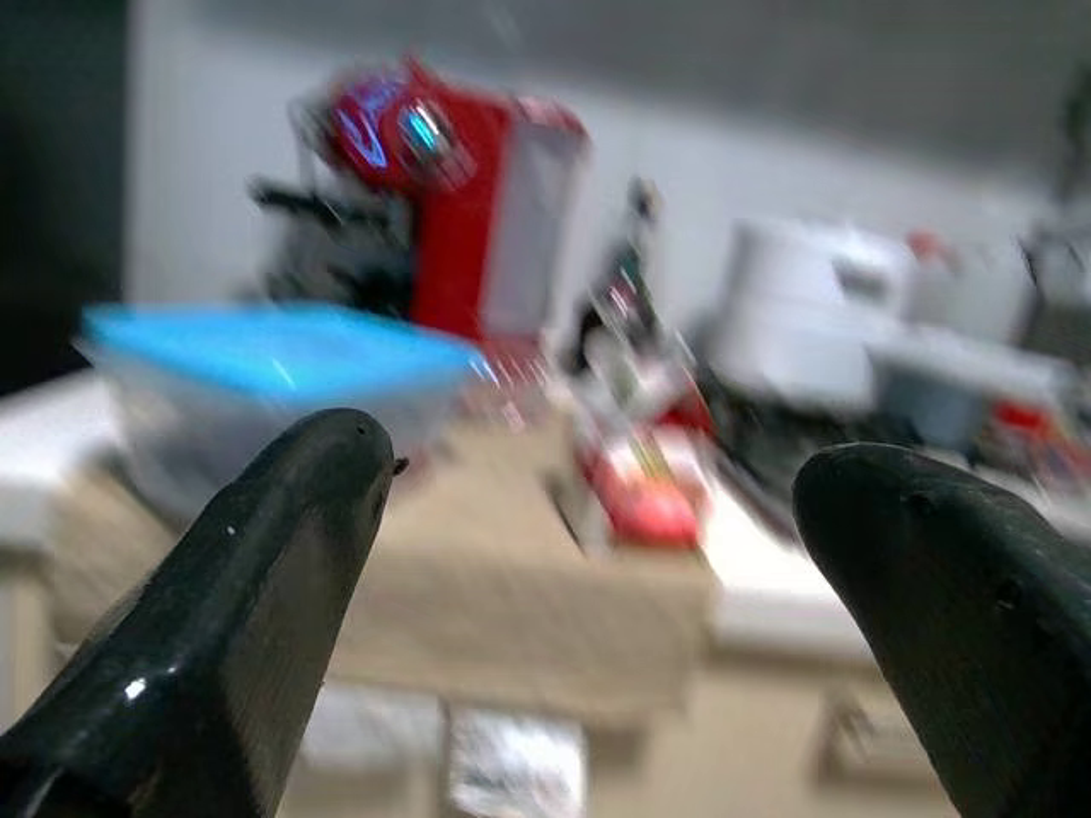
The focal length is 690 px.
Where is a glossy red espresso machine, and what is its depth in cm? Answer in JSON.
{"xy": [483, 162], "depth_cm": 61.7}
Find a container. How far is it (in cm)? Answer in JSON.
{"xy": [210, 382], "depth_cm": 26.4}
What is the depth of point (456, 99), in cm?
60.3
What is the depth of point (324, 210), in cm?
70.1
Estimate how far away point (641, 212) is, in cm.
77.0
